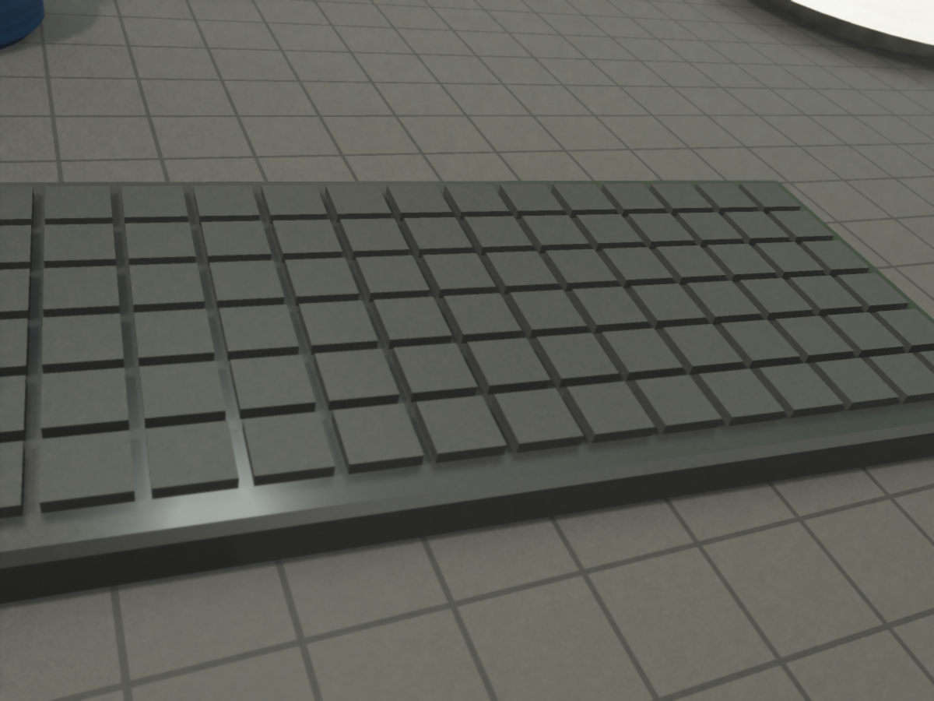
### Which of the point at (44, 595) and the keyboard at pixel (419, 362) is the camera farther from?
keyboard at pixel (419, 362)

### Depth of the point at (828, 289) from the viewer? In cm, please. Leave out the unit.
27.1

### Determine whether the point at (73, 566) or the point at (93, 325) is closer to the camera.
point at (73, 566)

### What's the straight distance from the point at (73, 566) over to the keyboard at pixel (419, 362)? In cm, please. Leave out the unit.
8.5

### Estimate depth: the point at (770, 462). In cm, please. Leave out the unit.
21.4

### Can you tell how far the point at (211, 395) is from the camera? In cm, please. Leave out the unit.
18.7

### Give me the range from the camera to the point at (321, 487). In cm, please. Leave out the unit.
17.6

